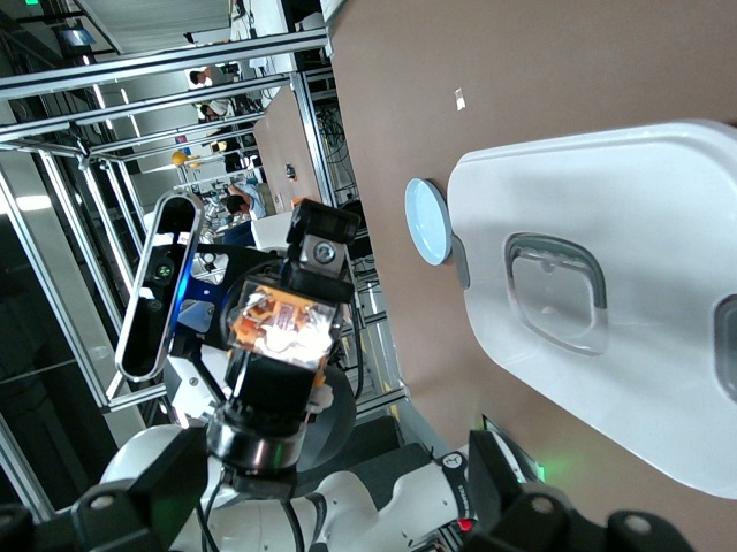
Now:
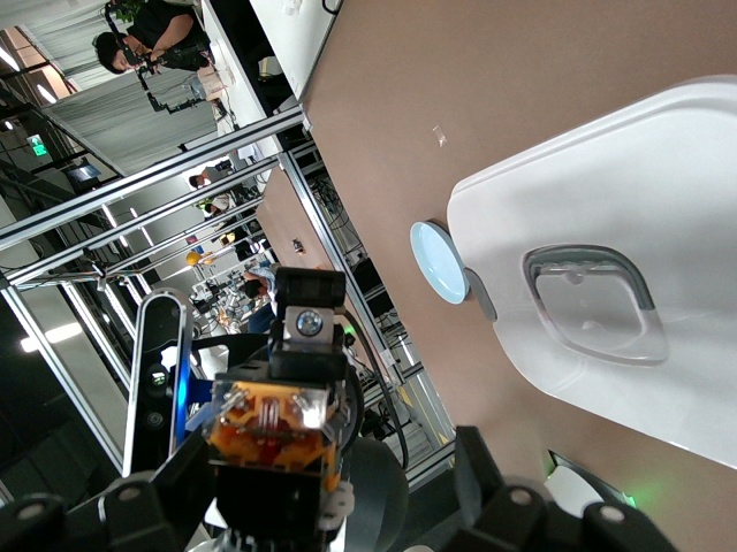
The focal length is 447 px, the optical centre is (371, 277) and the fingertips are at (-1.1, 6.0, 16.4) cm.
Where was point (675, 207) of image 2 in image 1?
[647, 226]
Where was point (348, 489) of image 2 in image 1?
[328, 390]
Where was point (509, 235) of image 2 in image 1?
[500, 214]
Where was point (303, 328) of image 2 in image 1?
[318, 255]
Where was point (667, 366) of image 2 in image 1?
[602, 359]
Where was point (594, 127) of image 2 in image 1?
[602, 137]
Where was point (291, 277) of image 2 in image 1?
[314, 210]
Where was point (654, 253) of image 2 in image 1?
[619, 261]
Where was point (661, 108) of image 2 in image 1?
[660, 137]
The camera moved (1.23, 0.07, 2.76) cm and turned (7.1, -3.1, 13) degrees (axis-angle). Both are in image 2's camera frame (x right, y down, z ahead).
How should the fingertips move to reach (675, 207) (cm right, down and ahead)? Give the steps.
In image 1: (647, 226)
Lens distortion: small
Corrected for the turn = (647, 226) rotated by (-7.1, 3.1, -13) degrees = (664, 216)
Parallax in x = 664 − 675 = -11 px
Pixels from centre = 664 − 371 = 293 px
Depth = (focal length × move right − pixels from centre × move ahead) ÷ parallax = (447 × 1.23 − 293 × 2.76) ÷ (-11) = (549.81 − 808.68) ÷ (-11) = -258.87 ÷ (-11) = 23.5 cm
Right of the camera ≈ 16.2 cm
Down from the camera ≈ -3.7 cm
From the fingertips = (right, down, depth) − fingertips = (16.2, -3.7, 23.5) − (-1.1, 6.0, 16.4) = (17.3, -9.7, 7.1) cm
Is that point where the fingertips would close? no
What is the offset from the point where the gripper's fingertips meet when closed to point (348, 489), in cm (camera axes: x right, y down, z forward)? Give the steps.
In image 1: (328, 390)
Lens distortion: small
Corrected for the turn = (328, 390) rotated by (-7.1, 3.1, -13) degrees = (385, 455)
Parallax in x = 385 − 348 = 37 px
Pixels from centre = 385 − 371 = 14 px
Depth = (focal length × move right − pixels from centre × move ahead) ÷ parallax = (447 × 1.23 − 14 × 2.76) ÷ 37 = (549.81 − 38.64) ÷ 37 = 511.17 ÷ 37 = 13.8 cm
Right of the camera = (x − centre x) × depth ÷ focal length = (348 − 371) × 13.8 ÷ 447 = -0.7 cm
Down from the camera = (y − centre y) × depth ÷ focal length = (489 − 277) × 13.8 ÷ 447 = 6.5 cm
From the fingertips = (right, down, depth) − fingertips = (-0.7, 6.5, 13.8) − (-1.1, 6.0, 16.4) = (0.4, 0.5, -2.6) cm
Is that point where the fingertips would close? maybe
